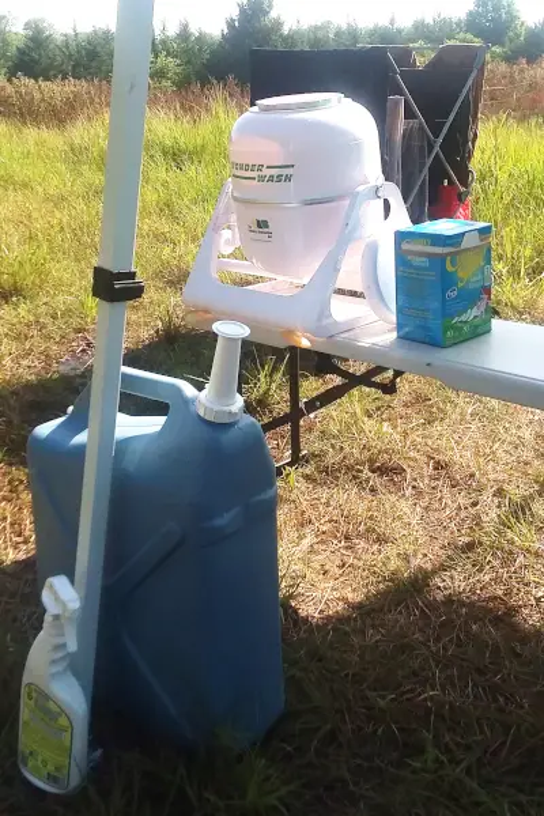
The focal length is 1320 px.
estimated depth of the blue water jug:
165 cm
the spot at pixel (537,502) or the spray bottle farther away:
the spot at pixel (537,502)
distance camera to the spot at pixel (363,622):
210 cm
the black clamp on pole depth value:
157 cm
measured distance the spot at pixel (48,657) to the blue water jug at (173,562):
19 cm
